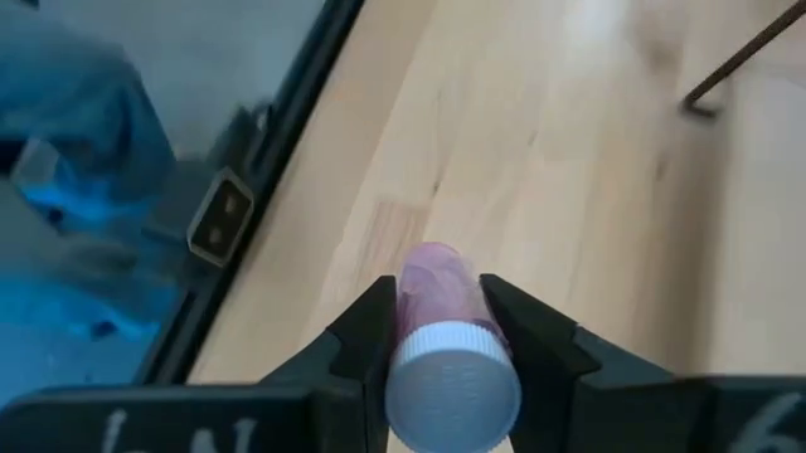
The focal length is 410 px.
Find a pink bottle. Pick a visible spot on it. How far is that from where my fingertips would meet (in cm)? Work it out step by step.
Where the fingertips would meet: pixel (439, 297), depth ≈ 10.9 cm
Pink bottle: pixel (451, 384), depth ≈ 7.1 cm
Forward = object depth - fingertip depth = 7.1 - 10.9 = -3.8 cm
Right of the fingertips ≈ -0.2 cm
Down from the fingertips ≈ 0.9 cm
Distance = sqrt(forward^2 + right^2 + down^2) = sqrt((-3.8)^2 + (-0.2)^2 + 0.9^2) = 3.9 cm
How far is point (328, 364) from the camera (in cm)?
6.2
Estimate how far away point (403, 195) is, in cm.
26.3
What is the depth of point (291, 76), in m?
0.283
